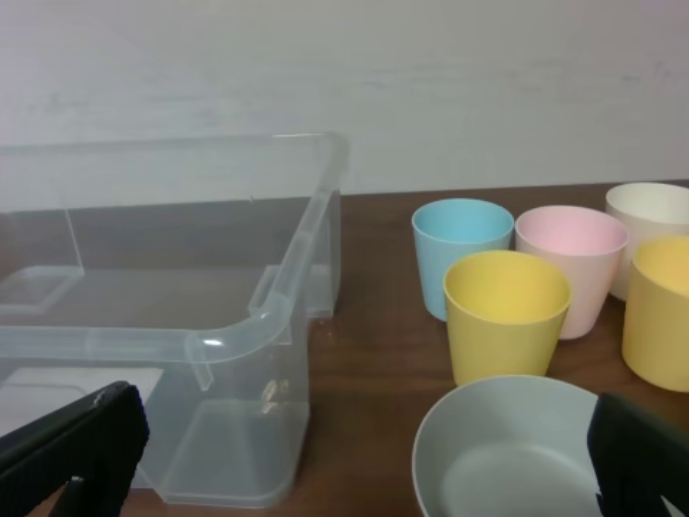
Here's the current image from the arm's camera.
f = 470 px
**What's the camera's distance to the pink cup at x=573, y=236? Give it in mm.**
357 millimetres.

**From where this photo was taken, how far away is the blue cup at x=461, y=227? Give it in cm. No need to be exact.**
38 centimetres.

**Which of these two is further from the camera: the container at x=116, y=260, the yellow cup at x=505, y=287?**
The container.

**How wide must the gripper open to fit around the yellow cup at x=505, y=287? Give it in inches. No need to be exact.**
3 inches.

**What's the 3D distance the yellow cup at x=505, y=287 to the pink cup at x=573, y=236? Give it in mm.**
88 millimetres.

